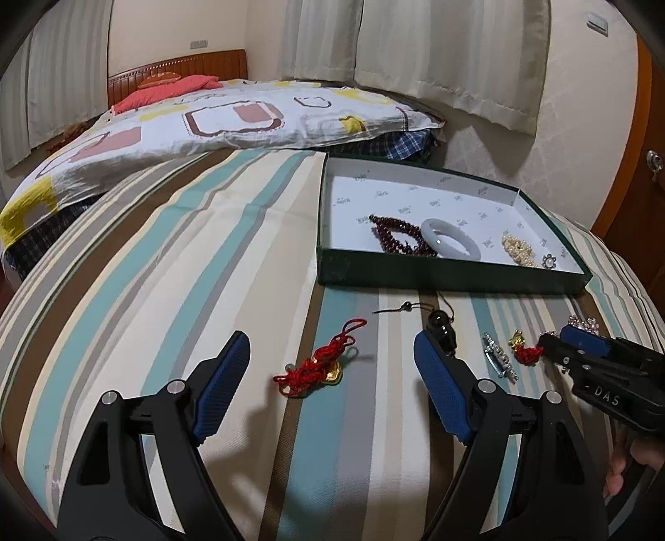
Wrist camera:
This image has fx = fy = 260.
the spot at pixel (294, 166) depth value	35.7 centimeters.
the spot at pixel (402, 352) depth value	15.7 centimeters.
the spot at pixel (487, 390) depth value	6.7 centimeters.
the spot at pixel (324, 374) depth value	13.4 centimeters.
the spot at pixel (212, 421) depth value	6.6 centimeters.
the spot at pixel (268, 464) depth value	9.9 centimeters.
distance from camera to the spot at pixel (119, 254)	19.6 centimeters.
